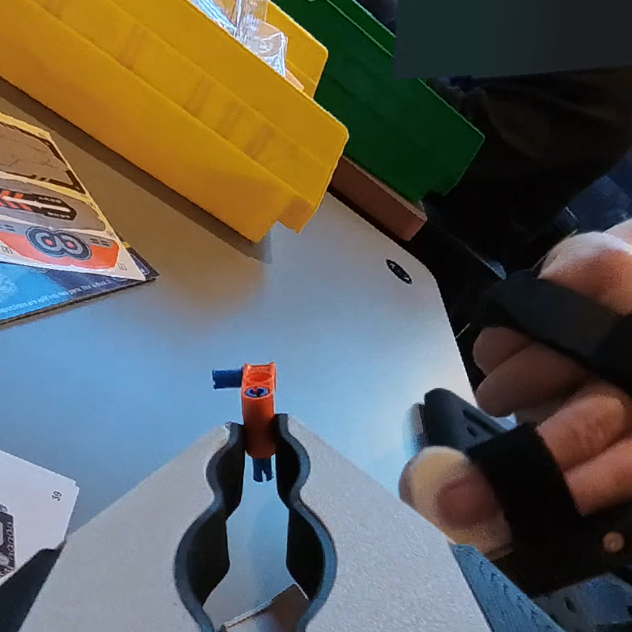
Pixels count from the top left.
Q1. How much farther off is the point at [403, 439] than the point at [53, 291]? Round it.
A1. About 12 centimeters.

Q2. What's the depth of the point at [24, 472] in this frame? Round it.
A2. About 21 centimeters.

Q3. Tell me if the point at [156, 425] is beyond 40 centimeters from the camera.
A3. No.

